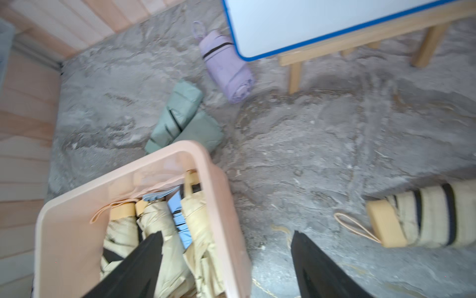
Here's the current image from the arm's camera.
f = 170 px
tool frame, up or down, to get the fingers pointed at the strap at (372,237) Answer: down
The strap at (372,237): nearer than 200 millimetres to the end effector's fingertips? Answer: no
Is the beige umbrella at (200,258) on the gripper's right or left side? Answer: left
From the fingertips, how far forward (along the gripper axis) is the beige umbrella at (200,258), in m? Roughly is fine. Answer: roughly 0.07 metres
